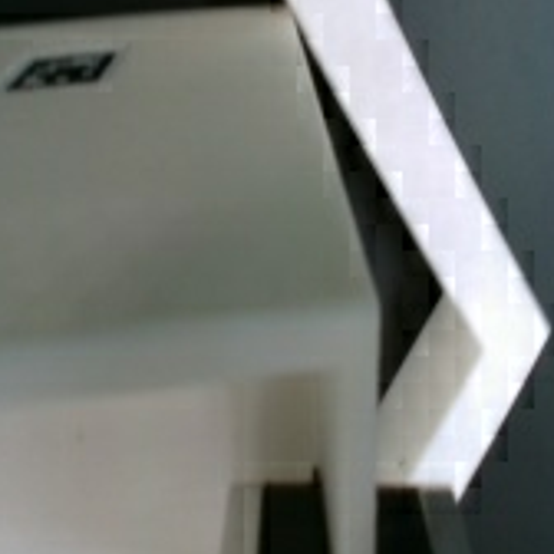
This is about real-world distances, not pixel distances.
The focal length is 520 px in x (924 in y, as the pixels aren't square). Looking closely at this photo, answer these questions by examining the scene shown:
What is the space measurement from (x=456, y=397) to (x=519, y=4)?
8.5 cm

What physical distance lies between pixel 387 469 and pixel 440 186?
0.066 m

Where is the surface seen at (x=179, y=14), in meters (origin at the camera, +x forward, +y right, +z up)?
(0.168, -0.031, 0.048)

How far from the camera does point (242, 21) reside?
0.520 feet

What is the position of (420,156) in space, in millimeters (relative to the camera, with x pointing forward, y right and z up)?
(163, 46, 22)

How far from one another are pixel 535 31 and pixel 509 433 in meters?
0.101

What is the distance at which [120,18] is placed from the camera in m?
0.166

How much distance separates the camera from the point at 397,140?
16.1 centimetres

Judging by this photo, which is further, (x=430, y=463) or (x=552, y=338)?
(x=552, y=338)

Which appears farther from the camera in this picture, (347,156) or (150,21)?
(347,156)

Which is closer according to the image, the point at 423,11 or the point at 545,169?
the point at 423,11

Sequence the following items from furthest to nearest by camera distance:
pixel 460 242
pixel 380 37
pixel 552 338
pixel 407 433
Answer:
pixel 552 338
pixel 407 433
pixel 460 242
pixel 380 37

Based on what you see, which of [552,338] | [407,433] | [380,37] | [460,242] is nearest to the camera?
[380,37]

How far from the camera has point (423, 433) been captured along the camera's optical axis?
19.2 cm

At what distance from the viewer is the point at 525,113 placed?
0.653ft

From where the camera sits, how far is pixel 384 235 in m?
0.201

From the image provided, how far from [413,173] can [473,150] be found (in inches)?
1.90

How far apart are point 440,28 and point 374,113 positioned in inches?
1.85

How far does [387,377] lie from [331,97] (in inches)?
2.84

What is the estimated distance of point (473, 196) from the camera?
6.69 inches

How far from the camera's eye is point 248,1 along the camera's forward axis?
0.174 metres

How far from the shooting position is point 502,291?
0.592 feet

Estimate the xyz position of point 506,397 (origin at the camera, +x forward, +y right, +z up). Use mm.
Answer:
(190, 85, -25)
